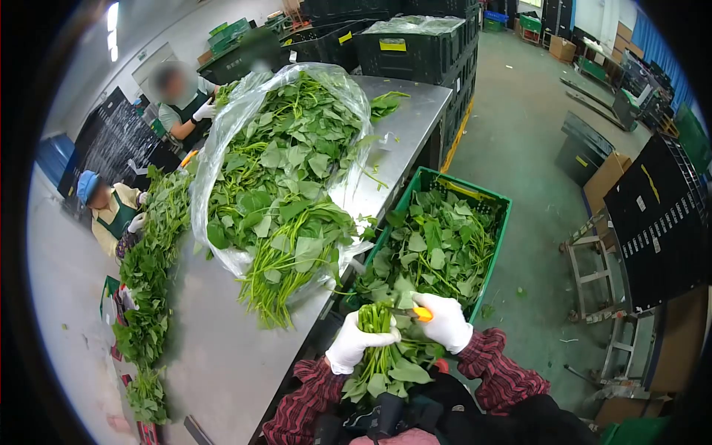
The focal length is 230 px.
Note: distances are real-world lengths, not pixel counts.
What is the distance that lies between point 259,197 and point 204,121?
1.053 meters

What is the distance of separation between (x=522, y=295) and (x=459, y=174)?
3.072 feet

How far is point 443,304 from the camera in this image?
34.2 centimetres

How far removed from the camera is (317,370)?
30.6 cm

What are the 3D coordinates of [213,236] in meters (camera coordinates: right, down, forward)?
(-0.434, 0.006, 0.497)

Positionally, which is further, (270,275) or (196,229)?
(196,229)

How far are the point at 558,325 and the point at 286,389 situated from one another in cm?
148.9

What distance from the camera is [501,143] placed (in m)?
1.577

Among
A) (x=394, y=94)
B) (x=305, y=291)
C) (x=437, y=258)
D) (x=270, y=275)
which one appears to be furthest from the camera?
(x=394, y=94)

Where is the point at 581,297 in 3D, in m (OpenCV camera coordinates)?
(1.270, 0.394, 0.929)

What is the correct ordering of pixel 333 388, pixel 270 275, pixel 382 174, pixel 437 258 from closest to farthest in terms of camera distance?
pixel 333 388 → pixel 270 275 → pixel 382 174 → pixel 437 258

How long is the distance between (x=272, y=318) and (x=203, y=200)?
0.383m

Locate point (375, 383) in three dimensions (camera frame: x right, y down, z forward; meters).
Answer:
(-0.001, 0.234, 0.303)

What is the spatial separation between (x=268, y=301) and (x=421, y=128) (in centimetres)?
66.1

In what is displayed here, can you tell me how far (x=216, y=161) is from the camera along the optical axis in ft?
1.723

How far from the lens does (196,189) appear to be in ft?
1.582

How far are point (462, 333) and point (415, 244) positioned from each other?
40.7 centimetres

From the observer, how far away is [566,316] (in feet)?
3.282

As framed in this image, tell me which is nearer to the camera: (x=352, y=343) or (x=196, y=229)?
(x=352, y=343)

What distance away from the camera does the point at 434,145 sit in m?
1.074

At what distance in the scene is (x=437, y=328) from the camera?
32.6 centimetres

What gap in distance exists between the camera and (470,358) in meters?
0.307

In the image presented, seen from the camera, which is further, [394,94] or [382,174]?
[394,94]
